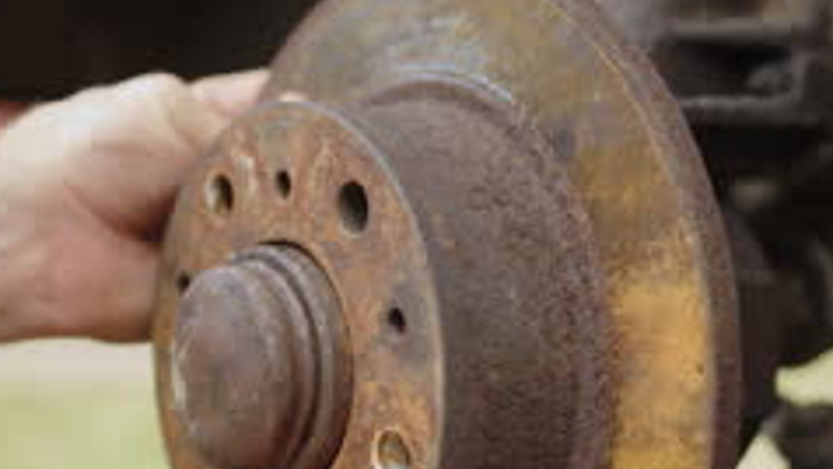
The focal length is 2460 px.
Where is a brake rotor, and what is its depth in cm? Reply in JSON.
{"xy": [456, 271], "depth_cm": 88.2}
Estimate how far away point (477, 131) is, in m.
0.93
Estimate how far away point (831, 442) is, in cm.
108.3
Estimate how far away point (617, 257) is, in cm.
89.8
